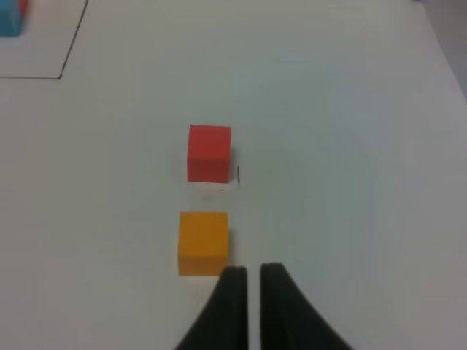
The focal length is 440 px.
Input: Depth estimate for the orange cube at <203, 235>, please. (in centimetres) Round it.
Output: 36 centimetres.
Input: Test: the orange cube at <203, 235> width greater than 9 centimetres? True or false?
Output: False.
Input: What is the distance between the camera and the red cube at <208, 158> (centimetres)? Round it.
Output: 41 centimetres.
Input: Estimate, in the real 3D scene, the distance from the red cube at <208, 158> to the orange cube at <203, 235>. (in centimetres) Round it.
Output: 8 centimetres.
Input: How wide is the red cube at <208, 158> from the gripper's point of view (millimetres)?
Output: 39 millimetres.
